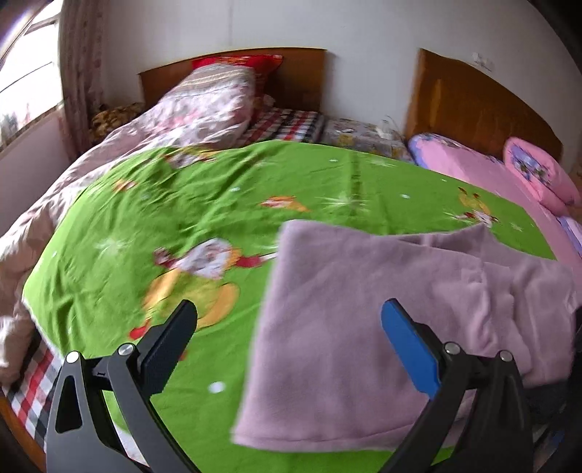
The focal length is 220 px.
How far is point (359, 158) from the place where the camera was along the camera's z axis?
43.8 cm

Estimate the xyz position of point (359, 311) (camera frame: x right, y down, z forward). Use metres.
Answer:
(0.052, 0.054, 0.159)

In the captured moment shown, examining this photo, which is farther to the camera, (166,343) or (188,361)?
(188,361)

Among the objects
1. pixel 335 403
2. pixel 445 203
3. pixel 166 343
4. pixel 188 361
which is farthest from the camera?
pixel 445 203

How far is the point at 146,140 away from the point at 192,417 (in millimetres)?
1193

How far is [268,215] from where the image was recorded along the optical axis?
0.938 ft

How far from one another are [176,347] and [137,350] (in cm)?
2.2

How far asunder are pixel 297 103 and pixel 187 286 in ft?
4.840

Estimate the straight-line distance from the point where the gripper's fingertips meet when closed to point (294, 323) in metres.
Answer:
0.035

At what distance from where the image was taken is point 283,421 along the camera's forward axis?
10.7 cm

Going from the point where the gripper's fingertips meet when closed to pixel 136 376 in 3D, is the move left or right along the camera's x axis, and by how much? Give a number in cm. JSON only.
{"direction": "left", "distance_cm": 5.4}

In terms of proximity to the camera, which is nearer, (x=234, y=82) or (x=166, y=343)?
(x=166, y=343)

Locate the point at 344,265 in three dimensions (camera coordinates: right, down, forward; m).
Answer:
(0.047, 0.021, 0.190)

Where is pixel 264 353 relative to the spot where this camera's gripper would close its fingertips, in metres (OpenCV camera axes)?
(-0.017, 0.043, 0.010)

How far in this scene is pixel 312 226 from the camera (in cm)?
22.1

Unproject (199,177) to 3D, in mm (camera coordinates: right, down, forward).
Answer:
(-152, -105, 346)

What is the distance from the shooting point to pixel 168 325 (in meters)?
0.083

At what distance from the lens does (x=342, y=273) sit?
185 mm

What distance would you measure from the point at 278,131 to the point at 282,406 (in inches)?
44.59

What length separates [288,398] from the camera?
11.7 cm

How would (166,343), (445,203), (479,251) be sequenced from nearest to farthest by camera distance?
1. (166,343)
2. (479,251)
3. (445,203)

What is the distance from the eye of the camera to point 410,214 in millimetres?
314

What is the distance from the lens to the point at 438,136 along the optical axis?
103.6cm

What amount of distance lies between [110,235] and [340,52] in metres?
1.531

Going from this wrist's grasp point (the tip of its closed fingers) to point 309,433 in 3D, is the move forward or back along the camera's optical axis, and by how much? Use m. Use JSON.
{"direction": "back", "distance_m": 0.031}

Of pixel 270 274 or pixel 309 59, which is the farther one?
pixel 309 59

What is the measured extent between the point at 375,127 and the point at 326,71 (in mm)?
499
